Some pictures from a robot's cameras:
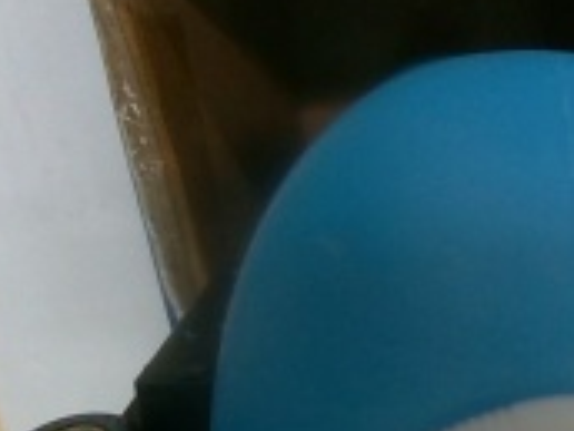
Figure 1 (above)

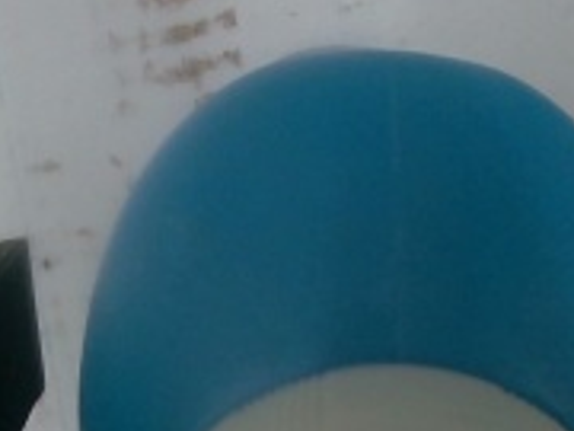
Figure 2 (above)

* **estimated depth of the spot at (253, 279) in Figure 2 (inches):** 3
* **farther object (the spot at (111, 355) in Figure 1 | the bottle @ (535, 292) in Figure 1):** spot at (111, 355) in Figure 1
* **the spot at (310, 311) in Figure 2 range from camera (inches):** 3
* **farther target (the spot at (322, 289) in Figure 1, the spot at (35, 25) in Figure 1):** spot at (35, 25) in Figure 1
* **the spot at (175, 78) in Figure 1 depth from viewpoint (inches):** 5
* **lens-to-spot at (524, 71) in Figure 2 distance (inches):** 9
